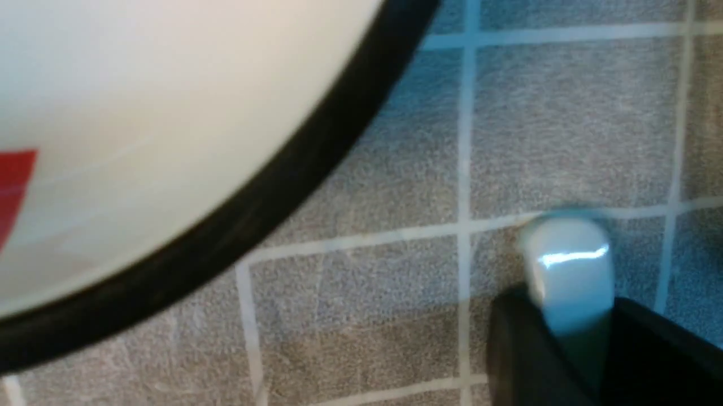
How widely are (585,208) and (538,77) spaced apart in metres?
0.032

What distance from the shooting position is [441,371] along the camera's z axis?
0.123m

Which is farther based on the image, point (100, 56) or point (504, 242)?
point (504, 242)

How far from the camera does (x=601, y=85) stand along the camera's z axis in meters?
0.108

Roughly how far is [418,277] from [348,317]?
18 millimetres

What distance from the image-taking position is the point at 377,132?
0.336ft

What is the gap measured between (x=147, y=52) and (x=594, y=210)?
0.319 ft

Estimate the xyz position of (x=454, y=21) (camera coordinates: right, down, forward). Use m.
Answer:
(0.018, -0.036, 0.099)

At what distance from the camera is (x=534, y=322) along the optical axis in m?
0.103

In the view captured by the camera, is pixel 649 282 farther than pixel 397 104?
Yes

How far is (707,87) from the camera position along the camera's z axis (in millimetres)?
112

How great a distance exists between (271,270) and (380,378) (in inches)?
1.49

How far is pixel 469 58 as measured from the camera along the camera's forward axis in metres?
0.101

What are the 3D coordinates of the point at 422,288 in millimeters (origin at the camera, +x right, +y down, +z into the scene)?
(13, 18, 115)

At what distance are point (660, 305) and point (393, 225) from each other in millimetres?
72

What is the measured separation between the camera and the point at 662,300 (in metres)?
0.126

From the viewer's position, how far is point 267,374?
113mm

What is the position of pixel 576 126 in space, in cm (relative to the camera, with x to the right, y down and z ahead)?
(4.6, -1.8, 11.0)

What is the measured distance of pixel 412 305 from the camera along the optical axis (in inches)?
4.55

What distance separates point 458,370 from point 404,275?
3.0 cm
